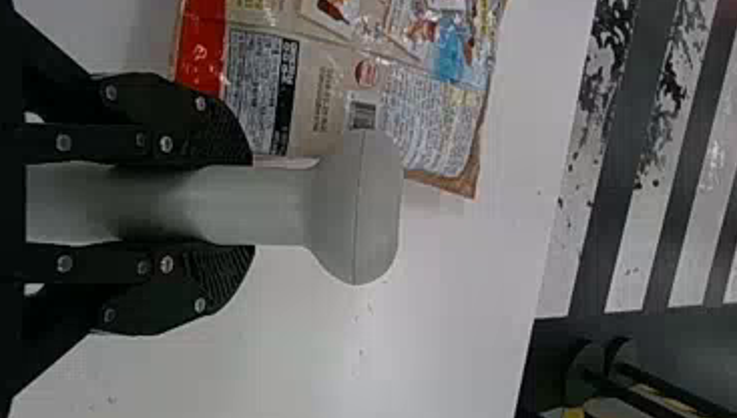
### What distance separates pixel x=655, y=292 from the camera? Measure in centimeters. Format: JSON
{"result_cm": 236.2}

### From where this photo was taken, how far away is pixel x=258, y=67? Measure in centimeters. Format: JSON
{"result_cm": 21.8}

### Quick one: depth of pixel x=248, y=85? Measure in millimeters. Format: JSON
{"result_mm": 219}

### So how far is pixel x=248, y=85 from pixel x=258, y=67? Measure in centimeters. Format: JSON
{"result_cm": 1.0}

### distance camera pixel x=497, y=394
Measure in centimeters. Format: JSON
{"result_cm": 44.4}

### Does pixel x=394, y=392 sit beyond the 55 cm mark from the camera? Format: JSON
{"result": false}

